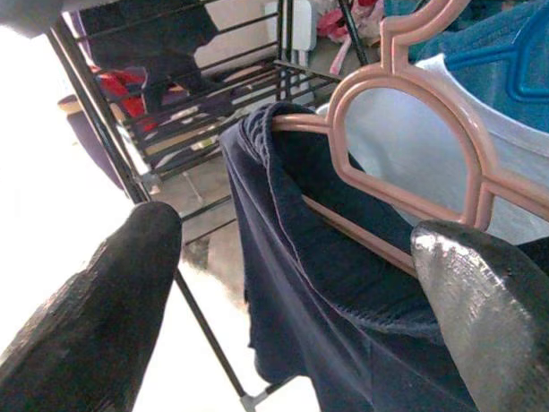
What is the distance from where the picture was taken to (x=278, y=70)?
3.390ft

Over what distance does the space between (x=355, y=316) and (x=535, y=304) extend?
0.107 meters

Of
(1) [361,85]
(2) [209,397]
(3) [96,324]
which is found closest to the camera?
(3) [96,324]

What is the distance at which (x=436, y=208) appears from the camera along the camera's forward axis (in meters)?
0.170

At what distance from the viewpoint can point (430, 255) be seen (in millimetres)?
90

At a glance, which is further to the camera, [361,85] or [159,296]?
[361,85]

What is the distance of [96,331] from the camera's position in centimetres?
6.2

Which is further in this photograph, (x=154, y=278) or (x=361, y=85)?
(x=361, y=85)

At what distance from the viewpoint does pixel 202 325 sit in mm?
686

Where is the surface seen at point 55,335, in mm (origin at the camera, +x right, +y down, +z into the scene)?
(-35, 21, 58)

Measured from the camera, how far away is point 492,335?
0.220ft

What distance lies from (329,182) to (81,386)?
181mm

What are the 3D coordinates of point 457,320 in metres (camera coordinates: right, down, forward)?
(0.040, 0.025, 0.079)

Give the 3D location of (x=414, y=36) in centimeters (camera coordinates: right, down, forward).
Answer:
(5.4, -6.6, 13.9)

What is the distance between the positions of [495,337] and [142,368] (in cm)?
7.0

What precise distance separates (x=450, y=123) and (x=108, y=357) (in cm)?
14.4

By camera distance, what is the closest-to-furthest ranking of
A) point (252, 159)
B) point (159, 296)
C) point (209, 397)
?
point (159, 296) < point (252, 159) < point (209, 397)

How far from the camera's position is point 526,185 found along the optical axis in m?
0.140

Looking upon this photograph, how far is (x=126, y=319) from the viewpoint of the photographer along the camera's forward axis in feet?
0.229

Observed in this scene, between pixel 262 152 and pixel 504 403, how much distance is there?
180mm

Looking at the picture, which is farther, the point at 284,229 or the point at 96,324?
the point at 284,229

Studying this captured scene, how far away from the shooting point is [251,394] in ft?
2.541
